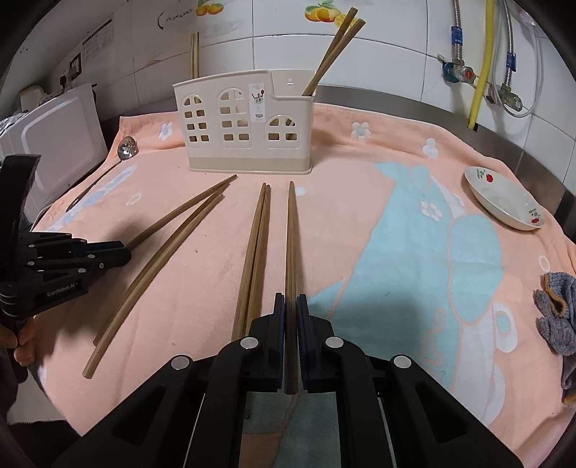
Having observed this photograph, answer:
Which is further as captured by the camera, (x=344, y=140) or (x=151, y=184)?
(x=344, y=140)

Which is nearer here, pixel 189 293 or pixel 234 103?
pixel 189 293

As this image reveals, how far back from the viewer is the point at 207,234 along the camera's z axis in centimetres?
20.6

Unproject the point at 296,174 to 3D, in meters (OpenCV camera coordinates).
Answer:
(0.012, -0.096, 0.290)

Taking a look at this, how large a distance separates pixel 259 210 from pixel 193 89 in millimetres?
193

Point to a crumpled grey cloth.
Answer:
(557, 320)

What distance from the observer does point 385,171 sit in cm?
30.5

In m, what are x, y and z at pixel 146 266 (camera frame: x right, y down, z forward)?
(-0.130, 0.020, 0.175)

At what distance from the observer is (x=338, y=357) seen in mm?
69

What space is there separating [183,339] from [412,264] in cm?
19.4

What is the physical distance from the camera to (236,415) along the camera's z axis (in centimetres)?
4.5

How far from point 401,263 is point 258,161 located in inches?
8.59

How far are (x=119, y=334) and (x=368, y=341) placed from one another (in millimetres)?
185

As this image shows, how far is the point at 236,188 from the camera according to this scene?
0.266 meters

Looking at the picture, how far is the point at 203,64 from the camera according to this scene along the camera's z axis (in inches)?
12.85

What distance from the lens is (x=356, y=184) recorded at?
0.274 metres

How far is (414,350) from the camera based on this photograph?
0.396ft

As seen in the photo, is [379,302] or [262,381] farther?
[379,302]
